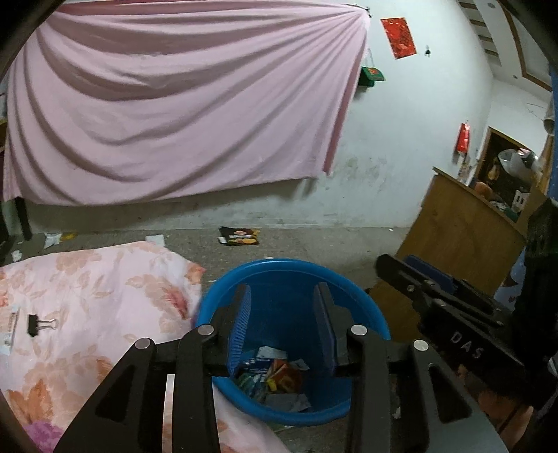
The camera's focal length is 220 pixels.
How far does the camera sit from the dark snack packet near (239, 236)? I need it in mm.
1186 millimetres
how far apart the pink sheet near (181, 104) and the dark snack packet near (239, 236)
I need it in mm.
755 millimetres
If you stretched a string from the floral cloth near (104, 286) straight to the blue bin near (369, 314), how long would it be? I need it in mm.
370 millimetres
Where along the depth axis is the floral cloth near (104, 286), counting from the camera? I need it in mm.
175 millimetres
